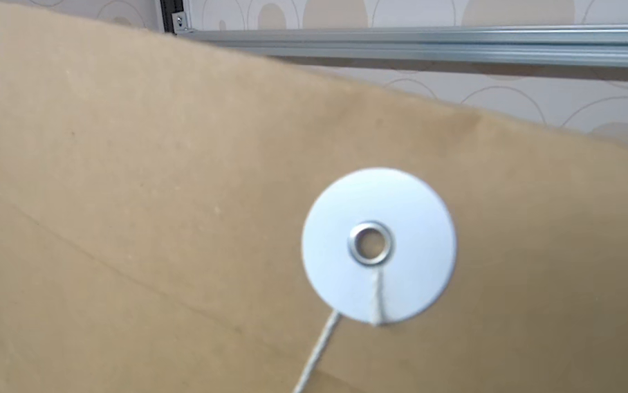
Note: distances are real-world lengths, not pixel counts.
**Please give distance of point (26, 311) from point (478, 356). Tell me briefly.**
roughly 11.3 cm

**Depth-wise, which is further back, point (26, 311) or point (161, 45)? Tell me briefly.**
Point (26, 311), by depth.

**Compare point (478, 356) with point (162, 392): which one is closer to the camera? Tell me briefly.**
Point (478, 356), it seems.

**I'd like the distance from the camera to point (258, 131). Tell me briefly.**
8.7 cm from the camera.

